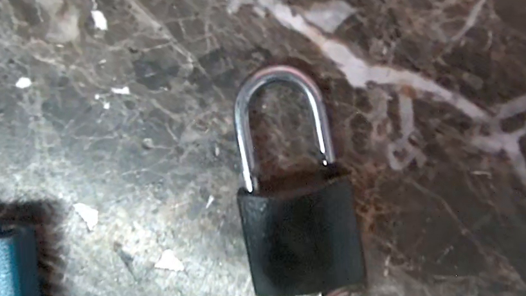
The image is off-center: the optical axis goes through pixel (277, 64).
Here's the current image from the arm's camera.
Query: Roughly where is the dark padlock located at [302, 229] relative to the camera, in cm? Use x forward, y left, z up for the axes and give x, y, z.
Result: [11.6, -0.7, -3.6]
